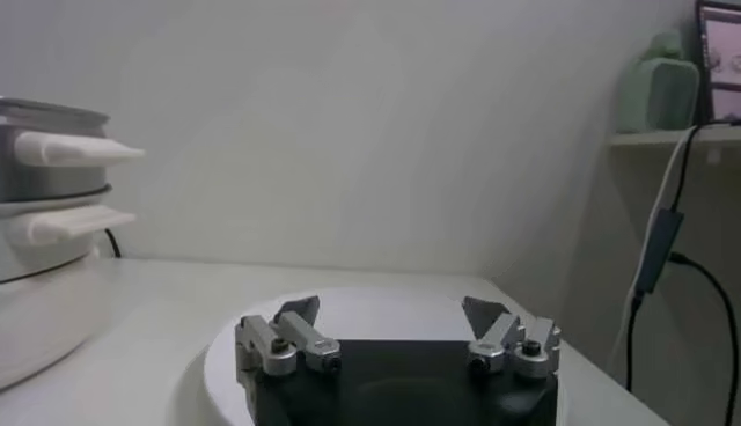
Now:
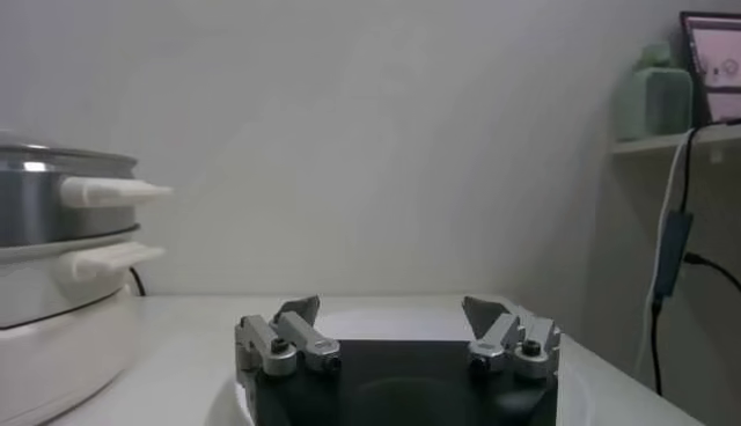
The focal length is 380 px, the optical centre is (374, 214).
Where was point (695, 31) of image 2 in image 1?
[708, 23]
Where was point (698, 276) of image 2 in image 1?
[681, 274]
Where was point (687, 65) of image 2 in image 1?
[696, 58]
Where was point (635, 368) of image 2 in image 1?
[608, 361]
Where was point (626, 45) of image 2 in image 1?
[637, 32]
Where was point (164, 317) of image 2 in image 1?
[139, 283]
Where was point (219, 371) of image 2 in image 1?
[190, 343]
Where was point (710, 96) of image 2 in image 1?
[715, 92]
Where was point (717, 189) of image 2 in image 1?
[709, 188]
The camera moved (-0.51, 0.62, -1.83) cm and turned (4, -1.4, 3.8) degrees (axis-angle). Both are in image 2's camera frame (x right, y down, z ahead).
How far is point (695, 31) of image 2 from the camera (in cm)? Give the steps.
In image 1: (708, 23)
Lens distortion: small
Corrected for the turn = (708, 23) rotated by (-4, 1.4, -3.8) degrees = (700, 30)
Parallax in x = 700 - 695 = 5 px, too small to triangulate
Depth by eye ≈ 70.8 cm
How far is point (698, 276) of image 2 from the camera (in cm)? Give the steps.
In image 1: (681, 274)
Lens distortion: small
Corrected for the turn = (681, 274) rotated by (-4, 1.4, -3.8) degrees = (705, 281)
Parallax in x = 705 - 698 = 7 px, too small to triangulate
Depth by eye ≈ 78.2 cm
